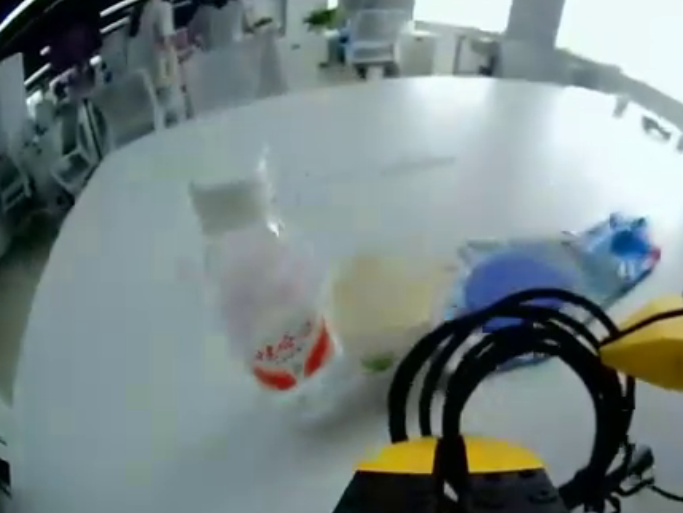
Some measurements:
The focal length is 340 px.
Does the gap between the lens and the paper cup at pixel [384, 306] exceed 30cm?
[A] No [B] Yes
A
Does the gap between the lens and the surface at [505, 493] exceed 10cm?
[A] No [B] Yes
A
Does the gap between the lens and the round white table at pixel [373, 139] exceed 100cm?
[A] No [B] Yes
A
Does the gap between the lens and the surface at [362, 422] exceed 9.7cm?
[A] No [B] Yes
B
Does the gap between the lens and the surface at [543, 225] exceed 70cm?
[A] No [B] Yes
A
Does the gap between the lens and the surface at [535, 427] exceed 44cm?
[A] No [B] Yes
A
What is the true 3D distance from the paper cup at pixel [384, 306] to the surface at [505, 493]?
[A] 14.2cm [B] 20.6cm
A
the depth at the surface at [276, 499]?
[A] 18.4cm [B] 9.1cm [C] 4.5cm
A
